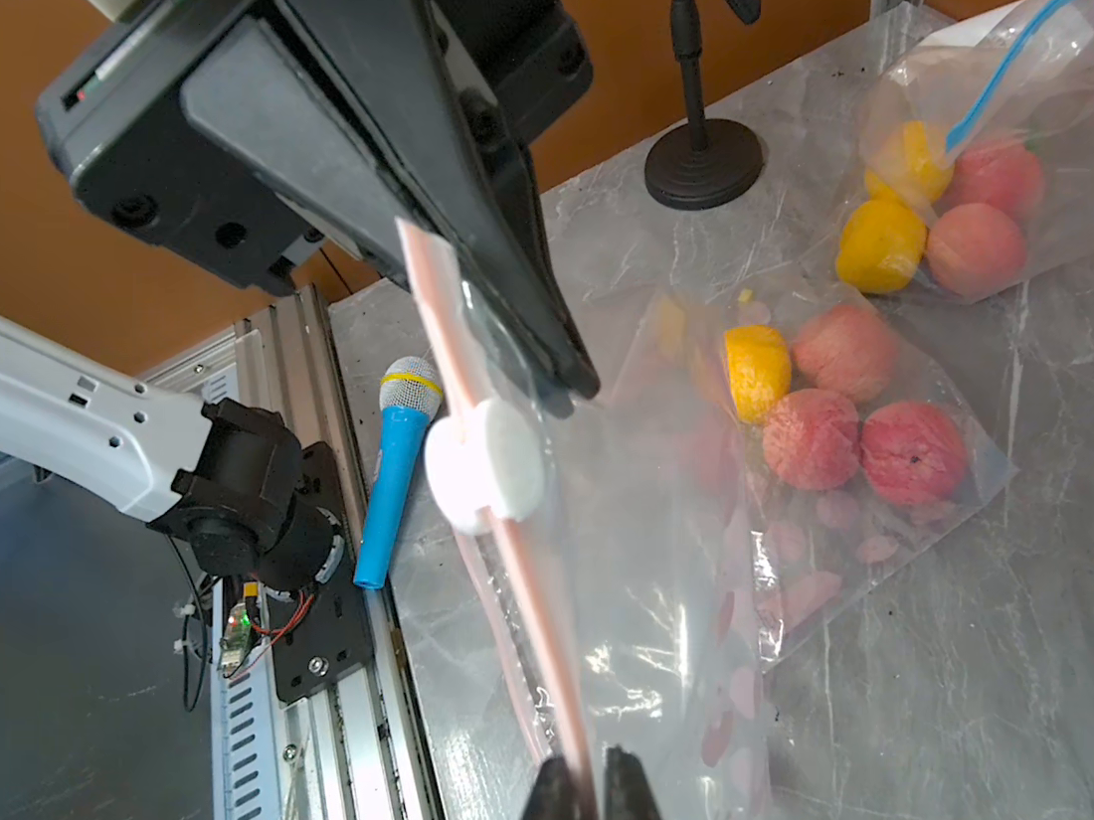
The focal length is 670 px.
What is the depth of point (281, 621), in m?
0.489
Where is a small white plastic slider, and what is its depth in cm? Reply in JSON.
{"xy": [480, 446], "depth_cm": 8.6}
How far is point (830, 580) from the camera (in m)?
0.421
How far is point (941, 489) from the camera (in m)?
0.396
